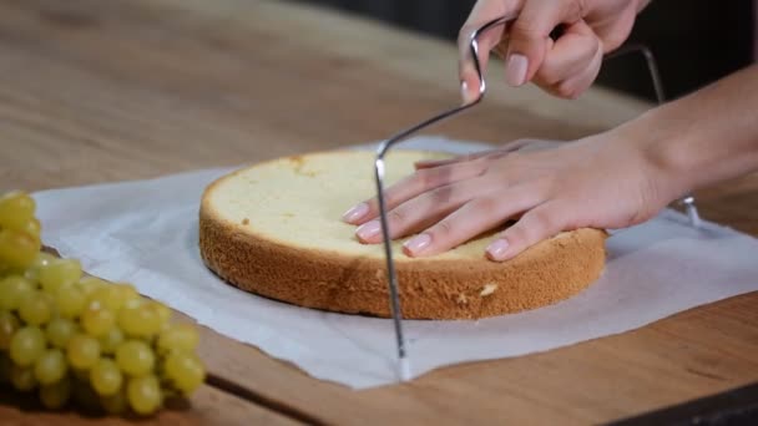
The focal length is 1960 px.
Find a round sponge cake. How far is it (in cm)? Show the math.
Location: (349, 274)
Edge pixels: (200, 214), (596, 278)
Size in the image = sqrt((596 - 200)^2 + (278 - 214)^2) = 401 px
Actual size: about 22.5 cm
Distance from the camera = focal length * actual size / size in the image = 1960 * 22.5 / 401 = 110.0 cm
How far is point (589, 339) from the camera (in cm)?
104.5
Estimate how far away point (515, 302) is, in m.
1.084
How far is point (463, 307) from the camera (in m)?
1.071
